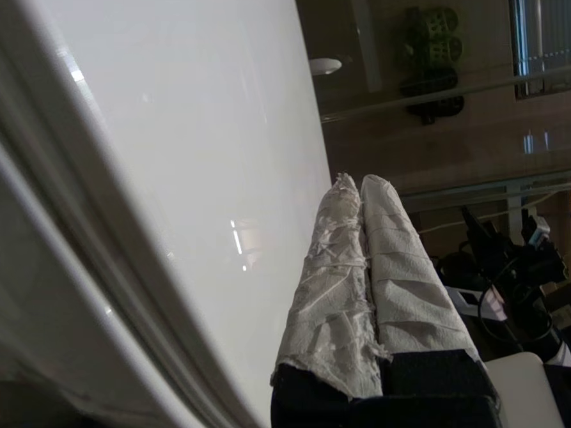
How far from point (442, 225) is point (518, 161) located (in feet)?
1.011

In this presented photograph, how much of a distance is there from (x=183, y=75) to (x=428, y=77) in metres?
1.619

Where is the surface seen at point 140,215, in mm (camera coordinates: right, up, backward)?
(-62, -1, -184)

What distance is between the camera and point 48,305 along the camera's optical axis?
208mm

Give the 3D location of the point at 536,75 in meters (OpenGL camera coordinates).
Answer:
(0.980, 0.540, -1.530)

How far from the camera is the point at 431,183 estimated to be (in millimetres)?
1328

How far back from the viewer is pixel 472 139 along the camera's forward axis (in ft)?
5.552

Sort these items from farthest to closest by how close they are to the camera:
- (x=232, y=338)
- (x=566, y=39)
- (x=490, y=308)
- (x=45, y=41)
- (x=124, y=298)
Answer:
1. (x=566, y=39)
2. (x=490, y=308)
3. (x=232, y=338)
4. (x=124, y=298)
5. (x=45, y=41)

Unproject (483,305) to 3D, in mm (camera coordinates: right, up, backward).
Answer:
(354, -164, -709)

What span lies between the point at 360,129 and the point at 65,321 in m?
1.710

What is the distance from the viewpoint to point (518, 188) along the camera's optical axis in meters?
1.229

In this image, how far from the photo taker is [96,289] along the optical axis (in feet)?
0.660

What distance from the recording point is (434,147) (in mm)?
1747

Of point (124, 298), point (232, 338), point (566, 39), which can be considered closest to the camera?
point (124, 298)

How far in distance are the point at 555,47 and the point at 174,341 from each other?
1.836 meters

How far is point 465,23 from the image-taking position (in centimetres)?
152.2

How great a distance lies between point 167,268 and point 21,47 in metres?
0.103

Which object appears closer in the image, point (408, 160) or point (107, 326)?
point (107, 326)

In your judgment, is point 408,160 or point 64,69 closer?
point 64,69

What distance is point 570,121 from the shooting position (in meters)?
1.576

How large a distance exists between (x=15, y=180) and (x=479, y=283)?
71.2cm

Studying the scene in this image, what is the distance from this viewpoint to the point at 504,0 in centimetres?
146.1

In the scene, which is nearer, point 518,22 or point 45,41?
point 45,41
